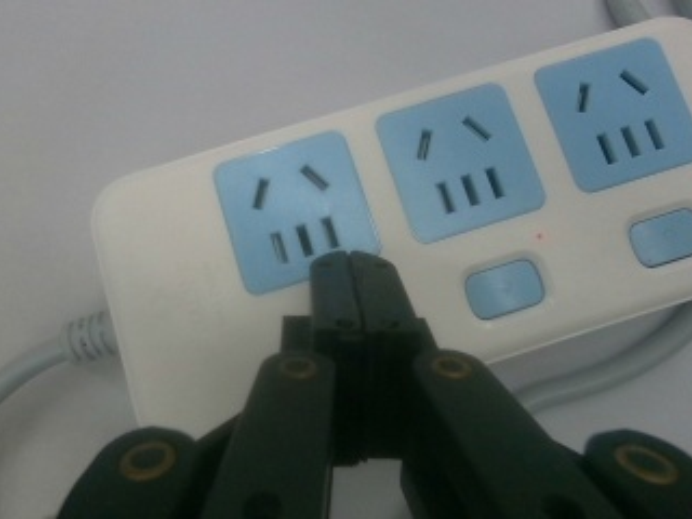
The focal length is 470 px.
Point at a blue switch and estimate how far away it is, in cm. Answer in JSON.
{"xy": [669, 236], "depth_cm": 11.1}
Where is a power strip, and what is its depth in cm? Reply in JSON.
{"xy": [548, 180], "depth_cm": 11.3}
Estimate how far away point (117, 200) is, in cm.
11.6
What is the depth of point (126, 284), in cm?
11.3
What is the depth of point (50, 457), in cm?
13.6
